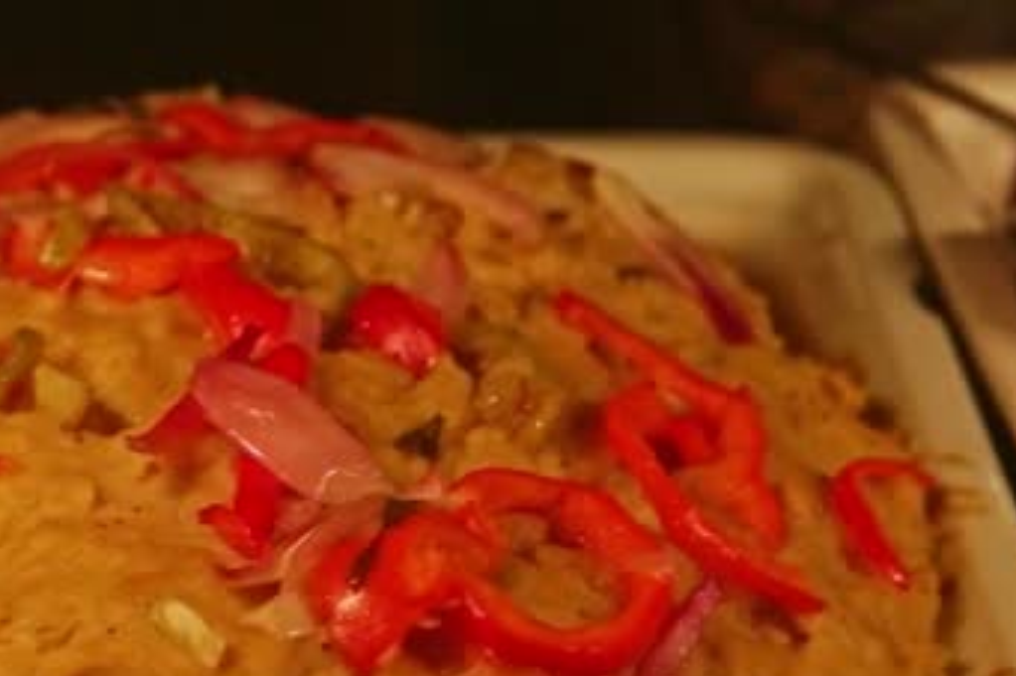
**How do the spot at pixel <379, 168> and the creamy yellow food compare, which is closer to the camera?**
The creamy yellow food.

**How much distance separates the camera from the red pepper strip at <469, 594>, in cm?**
58.8cm.

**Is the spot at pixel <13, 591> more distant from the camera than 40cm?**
Yes.

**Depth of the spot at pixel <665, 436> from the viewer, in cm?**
66.1cm.

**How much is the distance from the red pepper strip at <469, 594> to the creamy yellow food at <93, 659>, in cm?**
6.6cm.

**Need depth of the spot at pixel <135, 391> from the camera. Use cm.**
63.9cm.

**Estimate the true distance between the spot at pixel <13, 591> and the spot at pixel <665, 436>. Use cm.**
14.1cm.

